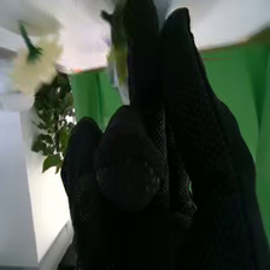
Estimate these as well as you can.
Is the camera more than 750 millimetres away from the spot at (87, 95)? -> Yes.
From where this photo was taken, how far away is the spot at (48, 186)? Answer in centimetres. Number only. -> 271.9
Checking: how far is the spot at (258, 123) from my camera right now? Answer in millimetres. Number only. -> 1080
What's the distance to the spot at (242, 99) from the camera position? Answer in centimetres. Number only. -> 108.0
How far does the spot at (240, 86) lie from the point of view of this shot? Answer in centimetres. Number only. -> 107.4
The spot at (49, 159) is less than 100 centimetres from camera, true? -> No.
